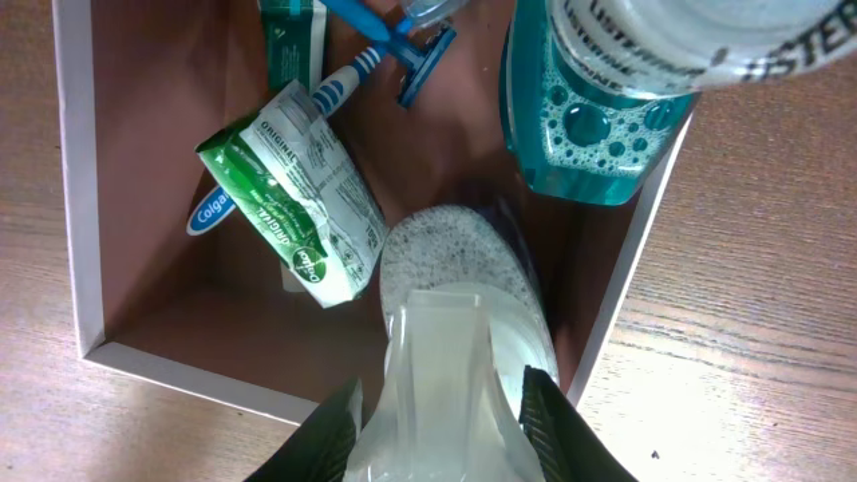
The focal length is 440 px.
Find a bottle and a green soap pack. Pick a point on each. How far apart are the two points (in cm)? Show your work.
Bottle: at (593, 114), depth ≈ 8.1 cm
Green soap pack: at (275, 158), depth ≈ 16.0 cm
Gap in the image plane ≈ 8.7 cm
Depth gap = 16.0 − 8.1 = 7.9 cm
Total distance = √(gap in the image plane² + depth gap²) = √(8.7² + 7.9²) = 11.8 cm
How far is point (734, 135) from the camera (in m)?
0.199
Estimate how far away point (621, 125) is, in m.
0.081
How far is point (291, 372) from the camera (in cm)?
19.4
